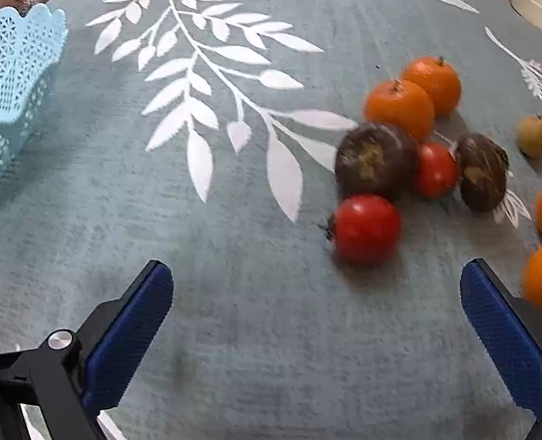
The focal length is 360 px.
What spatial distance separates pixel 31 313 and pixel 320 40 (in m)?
0.261

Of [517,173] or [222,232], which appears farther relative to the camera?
[517,173]

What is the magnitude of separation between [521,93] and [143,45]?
307mm

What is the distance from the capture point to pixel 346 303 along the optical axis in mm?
139

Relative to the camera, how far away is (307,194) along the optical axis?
0.562 ft

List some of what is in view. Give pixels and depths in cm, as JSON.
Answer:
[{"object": "clustered fruit", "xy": [368, 229], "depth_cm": 13.6}, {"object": "worktop", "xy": [260, 364], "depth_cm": 12.6}]

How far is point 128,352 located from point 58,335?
0.065 ft

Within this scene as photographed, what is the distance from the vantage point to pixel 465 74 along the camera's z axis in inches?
9.21

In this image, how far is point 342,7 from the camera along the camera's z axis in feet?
0.923

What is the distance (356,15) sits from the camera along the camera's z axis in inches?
10.78

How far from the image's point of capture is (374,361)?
0.125 meters

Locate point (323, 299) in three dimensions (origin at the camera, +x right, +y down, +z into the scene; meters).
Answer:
(0.020, 0.032, 0.141)

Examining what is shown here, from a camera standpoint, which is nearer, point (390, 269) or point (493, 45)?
point (390, 269)

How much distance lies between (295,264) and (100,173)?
11.2cm

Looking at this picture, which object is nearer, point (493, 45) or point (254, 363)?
point (254, 363)

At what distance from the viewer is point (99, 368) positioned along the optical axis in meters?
0.070

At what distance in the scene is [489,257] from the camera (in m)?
0.151

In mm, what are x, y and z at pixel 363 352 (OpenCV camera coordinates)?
(34, 52, 127)
